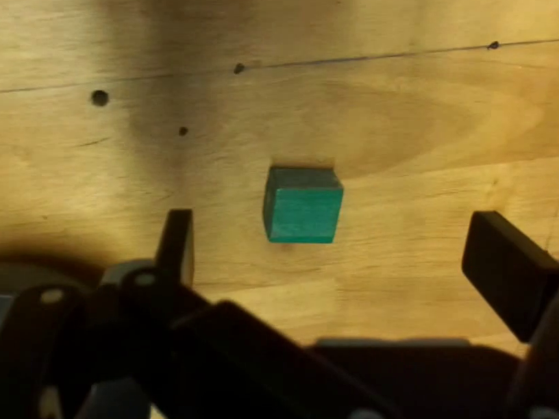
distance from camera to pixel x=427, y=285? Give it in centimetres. 37.0 centimetres
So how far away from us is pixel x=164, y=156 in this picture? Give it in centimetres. 29.3 centimetres
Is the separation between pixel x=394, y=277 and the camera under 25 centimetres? no
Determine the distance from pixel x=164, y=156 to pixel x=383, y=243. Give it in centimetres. 15.8 centimetres
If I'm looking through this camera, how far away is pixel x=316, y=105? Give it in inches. 11.6 inches
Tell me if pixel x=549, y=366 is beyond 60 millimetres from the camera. yes
